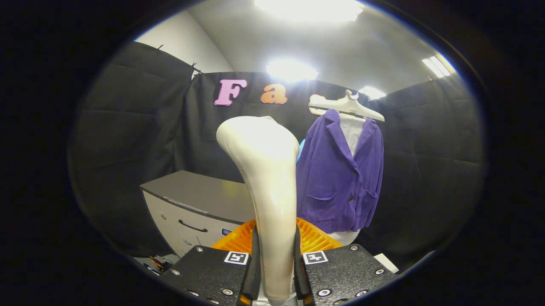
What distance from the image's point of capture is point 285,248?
0.097 meters

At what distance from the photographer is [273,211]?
0.109 meters

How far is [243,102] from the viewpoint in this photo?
1080mm

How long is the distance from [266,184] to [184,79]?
144.9 cm

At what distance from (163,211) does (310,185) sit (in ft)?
1.947

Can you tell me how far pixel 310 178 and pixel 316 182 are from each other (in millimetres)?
33

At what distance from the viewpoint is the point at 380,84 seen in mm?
1909

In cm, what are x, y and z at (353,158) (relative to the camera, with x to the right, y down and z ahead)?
(30.6, 0.0, 49.4)

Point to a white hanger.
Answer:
(346, 106)

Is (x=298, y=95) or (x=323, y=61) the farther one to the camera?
(x=323, y=61)

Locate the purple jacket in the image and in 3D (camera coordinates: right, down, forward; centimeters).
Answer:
(338, 178), at (24.6, 9.1, 50.7)

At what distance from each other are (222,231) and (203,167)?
80.0cm

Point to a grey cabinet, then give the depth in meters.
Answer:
[200, 203], 0.398 meters

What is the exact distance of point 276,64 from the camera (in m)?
2.227

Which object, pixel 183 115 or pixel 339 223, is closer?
pixel 339 223

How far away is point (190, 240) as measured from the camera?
0.388 metres

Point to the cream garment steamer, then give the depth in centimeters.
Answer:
(266,178), 11.7 centimeters

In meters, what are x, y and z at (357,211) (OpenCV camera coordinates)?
(0.337, 0.249, 0.468)

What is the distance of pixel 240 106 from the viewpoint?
1.077 metres

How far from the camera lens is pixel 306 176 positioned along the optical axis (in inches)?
20.93

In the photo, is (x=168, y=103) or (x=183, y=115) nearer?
(x=168, y=103)
